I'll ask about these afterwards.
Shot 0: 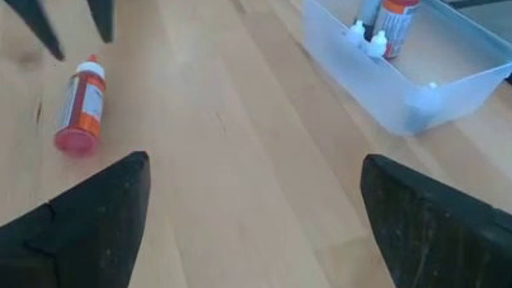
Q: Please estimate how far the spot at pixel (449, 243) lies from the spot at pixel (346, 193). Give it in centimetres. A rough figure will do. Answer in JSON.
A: {"result_cm": 27}
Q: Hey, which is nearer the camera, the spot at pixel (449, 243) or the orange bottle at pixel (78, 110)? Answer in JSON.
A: {"result": "spot at pixel (449, 243)"}
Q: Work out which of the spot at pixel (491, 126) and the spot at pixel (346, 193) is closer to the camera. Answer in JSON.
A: {"result": "spot at pixel (346, 193)"}
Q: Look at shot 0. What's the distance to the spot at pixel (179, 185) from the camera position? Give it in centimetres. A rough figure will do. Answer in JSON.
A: {"result_cm": 34}
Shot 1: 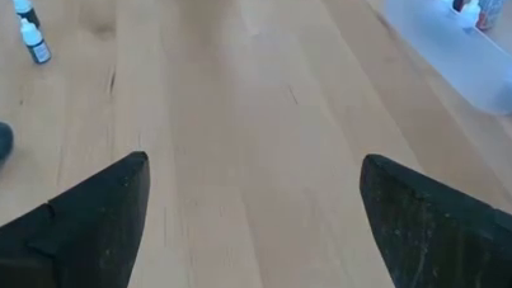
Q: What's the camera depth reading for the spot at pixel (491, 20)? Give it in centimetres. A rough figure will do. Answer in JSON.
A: {"result_cm": 43}
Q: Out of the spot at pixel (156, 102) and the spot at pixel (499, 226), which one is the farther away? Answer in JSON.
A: {"result": "spot at pixel (156, 102)"}
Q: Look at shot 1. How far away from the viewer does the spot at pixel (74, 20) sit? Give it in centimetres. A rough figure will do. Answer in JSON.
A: {"result_cm": 45}
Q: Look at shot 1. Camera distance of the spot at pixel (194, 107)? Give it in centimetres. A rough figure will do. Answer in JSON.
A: {"result_cm": 37}
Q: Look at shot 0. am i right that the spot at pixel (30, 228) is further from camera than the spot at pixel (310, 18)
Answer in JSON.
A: {"result": false}
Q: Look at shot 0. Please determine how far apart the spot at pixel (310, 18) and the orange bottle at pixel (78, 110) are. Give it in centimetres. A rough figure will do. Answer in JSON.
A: {"result_cm": 26}
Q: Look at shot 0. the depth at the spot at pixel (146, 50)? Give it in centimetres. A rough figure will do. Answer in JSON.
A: {"result_cm": 45}
